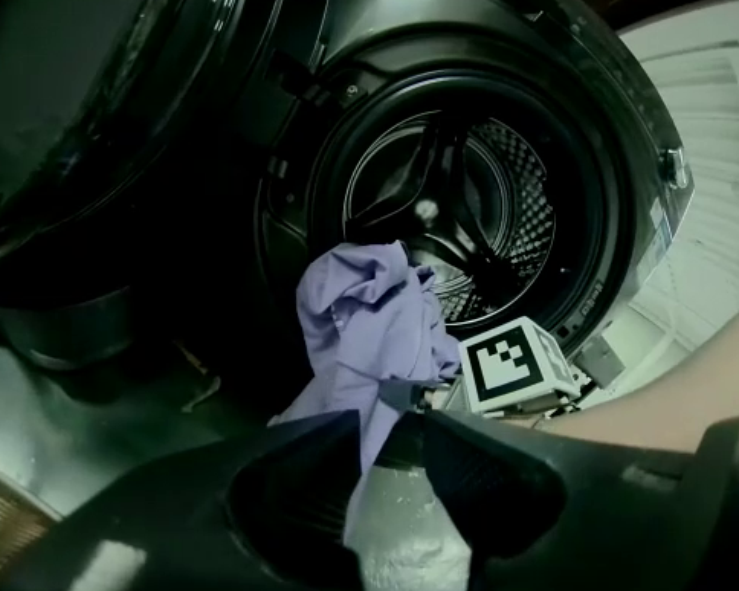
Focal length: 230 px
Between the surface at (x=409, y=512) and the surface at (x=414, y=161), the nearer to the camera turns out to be the surface at (x=409, y=512).
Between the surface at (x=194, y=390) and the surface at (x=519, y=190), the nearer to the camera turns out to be the surface at (x=194, y=390).
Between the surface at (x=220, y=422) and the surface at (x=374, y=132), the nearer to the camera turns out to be the surface at (x=374, y=132).
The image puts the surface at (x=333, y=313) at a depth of 10.2 inches.
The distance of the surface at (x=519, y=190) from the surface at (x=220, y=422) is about 34.7 inches.
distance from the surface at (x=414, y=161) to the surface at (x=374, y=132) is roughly 17.2 inches
